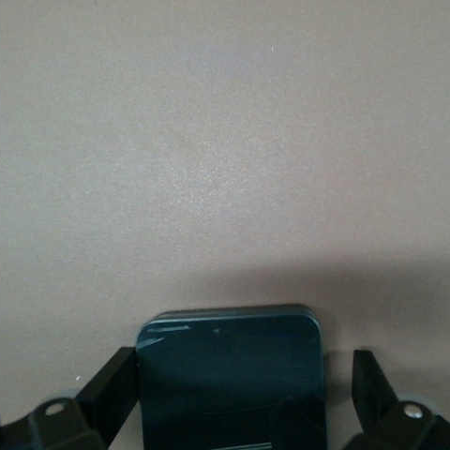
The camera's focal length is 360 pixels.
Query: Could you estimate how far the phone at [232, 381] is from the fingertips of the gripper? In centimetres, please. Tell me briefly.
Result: My estimate: 2.5 centimetres.
